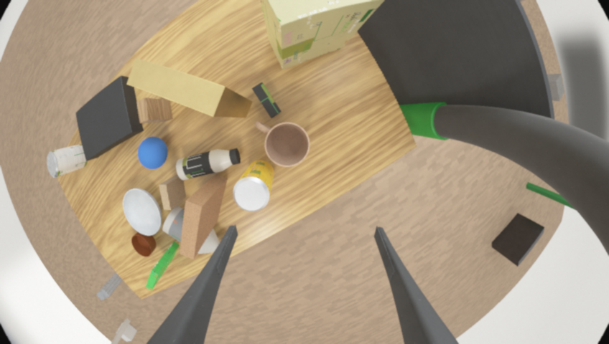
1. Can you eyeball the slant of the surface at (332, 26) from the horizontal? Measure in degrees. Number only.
90
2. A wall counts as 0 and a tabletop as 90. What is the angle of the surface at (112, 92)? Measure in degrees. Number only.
90
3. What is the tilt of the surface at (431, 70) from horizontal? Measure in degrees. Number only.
90
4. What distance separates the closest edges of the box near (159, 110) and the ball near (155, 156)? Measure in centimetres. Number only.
3.0
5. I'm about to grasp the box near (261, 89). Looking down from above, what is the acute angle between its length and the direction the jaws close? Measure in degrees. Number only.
58
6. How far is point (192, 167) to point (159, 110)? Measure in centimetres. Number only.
13.1
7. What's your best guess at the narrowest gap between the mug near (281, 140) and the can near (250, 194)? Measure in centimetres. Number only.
2.0
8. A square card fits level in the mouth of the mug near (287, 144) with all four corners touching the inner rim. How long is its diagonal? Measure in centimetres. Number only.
6.8
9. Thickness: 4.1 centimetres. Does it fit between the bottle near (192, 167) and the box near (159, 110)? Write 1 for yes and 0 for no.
1
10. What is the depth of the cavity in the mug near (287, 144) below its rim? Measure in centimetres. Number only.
6.9
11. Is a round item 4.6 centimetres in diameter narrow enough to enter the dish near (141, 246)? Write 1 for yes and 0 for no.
1
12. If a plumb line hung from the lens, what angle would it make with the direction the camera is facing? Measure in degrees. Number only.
15
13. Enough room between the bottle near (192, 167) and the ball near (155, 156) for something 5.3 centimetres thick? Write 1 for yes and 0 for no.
0
